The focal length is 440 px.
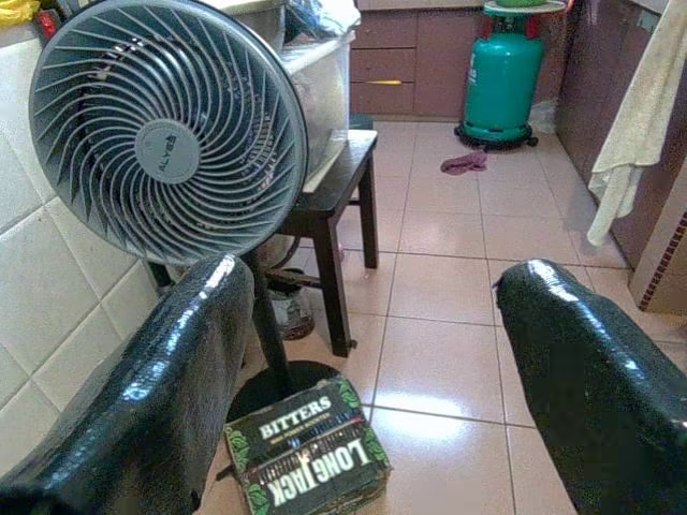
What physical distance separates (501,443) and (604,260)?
0.66 meters

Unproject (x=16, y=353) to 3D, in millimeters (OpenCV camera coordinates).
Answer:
(-506, 159, 669)

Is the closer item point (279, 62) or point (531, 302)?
point (531, 302)

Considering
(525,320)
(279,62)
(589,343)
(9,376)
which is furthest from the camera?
(9,376)

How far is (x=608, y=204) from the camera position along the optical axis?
1115mm

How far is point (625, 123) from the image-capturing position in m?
1.00

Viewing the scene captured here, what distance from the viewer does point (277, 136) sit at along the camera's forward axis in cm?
39.2

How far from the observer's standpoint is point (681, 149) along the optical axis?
36.62 inches

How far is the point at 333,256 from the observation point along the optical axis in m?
0.83

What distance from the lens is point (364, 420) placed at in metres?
0.73

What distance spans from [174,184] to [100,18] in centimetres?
14.1

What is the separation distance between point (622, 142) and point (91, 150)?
1103 mm

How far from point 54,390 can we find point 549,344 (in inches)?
34.35

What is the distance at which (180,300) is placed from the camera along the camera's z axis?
0.07m

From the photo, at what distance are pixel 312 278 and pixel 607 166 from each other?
776mm

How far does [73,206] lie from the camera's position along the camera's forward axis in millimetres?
415

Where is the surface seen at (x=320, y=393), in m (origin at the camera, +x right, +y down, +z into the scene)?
(-0.041, 0.250, 0.761)

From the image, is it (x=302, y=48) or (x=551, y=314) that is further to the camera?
(x=302, y=48)

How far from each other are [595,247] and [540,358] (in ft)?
4.41

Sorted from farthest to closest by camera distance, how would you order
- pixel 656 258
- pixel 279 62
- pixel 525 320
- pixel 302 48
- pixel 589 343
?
pixel 656 258
pixel 302 48
pixel 279 62
pixel 525 320
pixel 589 343

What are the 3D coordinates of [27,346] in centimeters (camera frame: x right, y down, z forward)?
(-50.2, 15.2, 68.6)

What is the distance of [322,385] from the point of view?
774 mm

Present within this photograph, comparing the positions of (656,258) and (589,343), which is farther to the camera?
(656,258)
